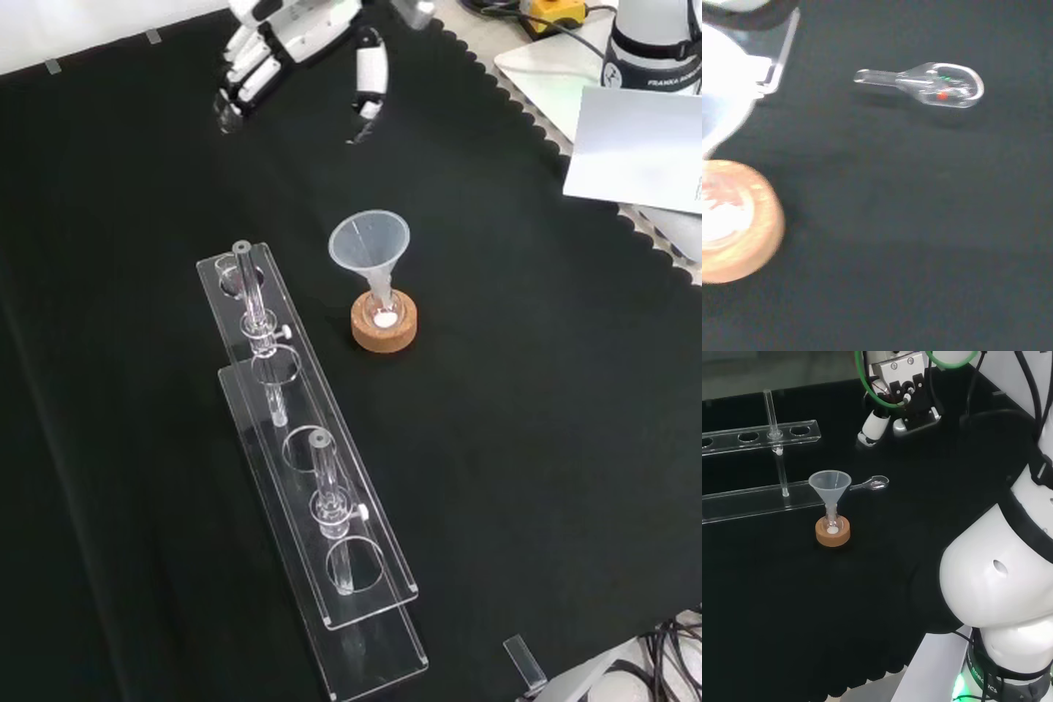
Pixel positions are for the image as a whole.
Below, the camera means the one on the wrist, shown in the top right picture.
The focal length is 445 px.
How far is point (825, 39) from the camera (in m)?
0.403
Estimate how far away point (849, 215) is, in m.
0.337
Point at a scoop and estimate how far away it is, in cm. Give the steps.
Position in the image: (932, 83)
Edge pixels: (855, 74), (984, 89)
Span in the image = sqrt((984 - 855)^2 + (89 - 74)^2) = 130 px
Physical span: about 11.4 cm
Distance from the camera = focal length * physical span / span in the image = 445 * 11.4 / 130 = 39.0 cm
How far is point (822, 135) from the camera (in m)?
0.362
